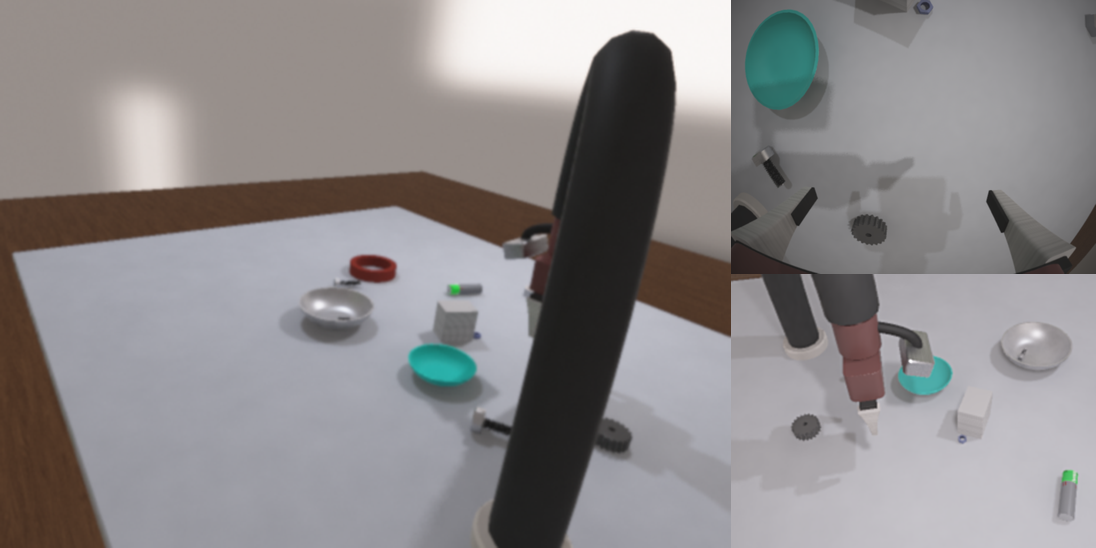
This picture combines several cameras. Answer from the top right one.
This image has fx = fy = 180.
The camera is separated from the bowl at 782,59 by 144 mm.
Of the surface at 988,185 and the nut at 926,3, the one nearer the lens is the nut at 926,3.
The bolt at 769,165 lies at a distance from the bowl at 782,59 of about 123 mm.
